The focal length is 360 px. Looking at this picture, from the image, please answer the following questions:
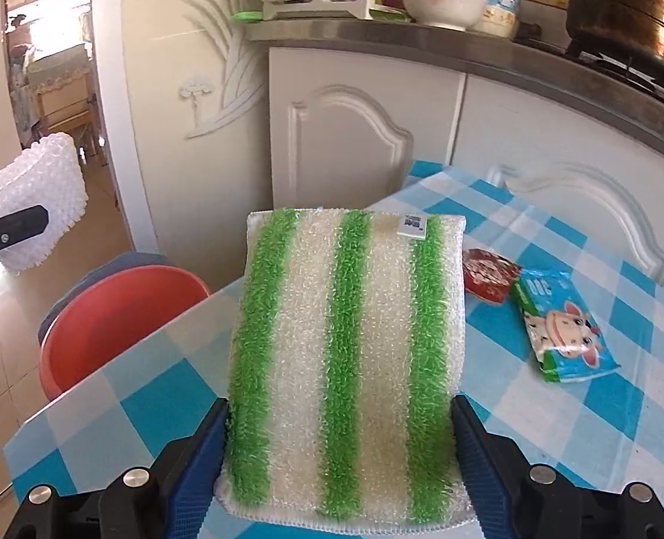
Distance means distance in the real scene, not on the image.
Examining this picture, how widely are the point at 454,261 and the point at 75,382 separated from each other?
44.2 cm

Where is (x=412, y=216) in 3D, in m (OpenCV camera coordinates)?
(0.034, -0.023, 0.150)

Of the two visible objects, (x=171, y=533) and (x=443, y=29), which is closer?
(x=171, y=533)

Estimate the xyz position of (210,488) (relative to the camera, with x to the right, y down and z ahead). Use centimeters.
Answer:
(-3.5, 6.0, 8.4)

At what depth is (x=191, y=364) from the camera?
22.1cm

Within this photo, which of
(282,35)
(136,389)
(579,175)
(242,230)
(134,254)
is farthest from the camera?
(242,230)

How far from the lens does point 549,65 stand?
310mm

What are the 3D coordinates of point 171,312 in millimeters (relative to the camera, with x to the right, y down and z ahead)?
(-215, 53, 450)

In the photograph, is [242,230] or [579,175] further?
[242,230]

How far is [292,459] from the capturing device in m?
0.10

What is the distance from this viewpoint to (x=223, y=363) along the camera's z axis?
223mm

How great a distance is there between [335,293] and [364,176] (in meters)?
0.52

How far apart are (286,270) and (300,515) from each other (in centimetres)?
8.7

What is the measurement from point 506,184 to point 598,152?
141mm

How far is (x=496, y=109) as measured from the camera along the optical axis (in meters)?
0.41

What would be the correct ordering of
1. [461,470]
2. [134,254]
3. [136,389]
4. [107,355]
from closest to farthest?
[461,470]
[136,389]
[107,355]
[134,254]

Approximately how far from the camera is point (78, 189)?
0.20m

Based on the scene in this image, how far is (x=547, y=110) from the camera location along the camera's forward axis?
35.8cm

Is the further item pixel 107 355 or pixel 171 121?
pixel 171 121

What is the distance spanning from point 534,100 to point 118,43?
0.63m

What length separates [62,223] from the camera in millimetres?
198

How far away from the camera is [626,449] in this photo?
17.0cm

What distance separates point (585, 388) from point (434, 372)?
0.20m
